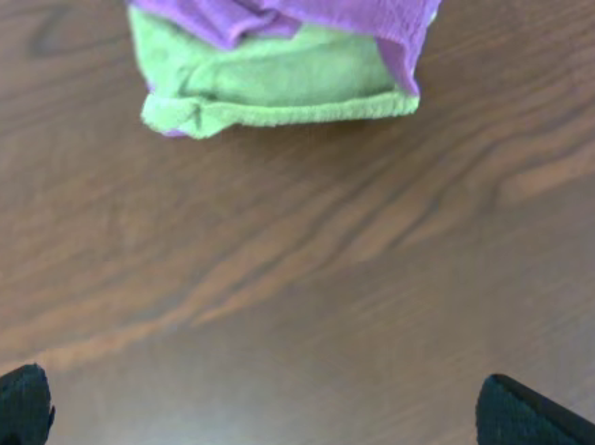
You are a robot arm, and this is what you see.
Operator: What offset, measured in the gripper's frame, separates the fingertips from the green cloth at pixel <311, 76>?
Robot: 31 mm to the right, then 51 mm up, then 224 mm forward
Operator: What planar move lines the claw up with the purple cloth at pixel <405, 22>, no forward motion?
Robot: 86 mm to the right, then 82 mm up
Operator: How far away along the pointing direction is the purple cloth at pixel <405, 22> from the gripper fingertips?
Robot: 225 mm
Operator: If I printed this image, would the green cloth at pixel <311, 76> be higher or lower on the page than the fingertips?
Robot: higher
